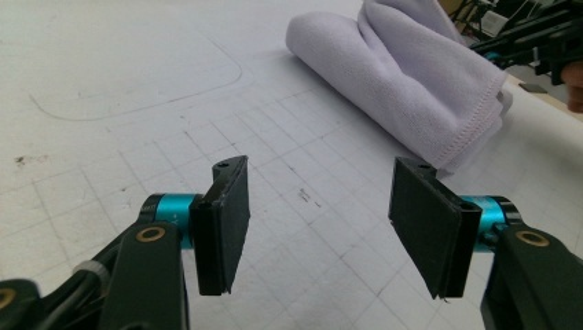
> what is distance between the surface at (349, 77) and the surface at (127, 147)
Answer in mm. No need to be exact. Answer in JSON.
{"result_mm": 166}
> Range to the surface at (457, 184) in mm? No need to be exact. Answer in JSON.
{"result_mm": 217}
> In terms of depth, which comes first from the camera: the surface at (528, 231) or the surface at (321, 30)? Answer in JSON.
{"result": "surface at (528, 231)"}
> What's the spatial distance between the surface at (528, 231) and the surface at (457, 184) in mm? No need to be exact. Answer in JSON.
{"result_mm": 164}
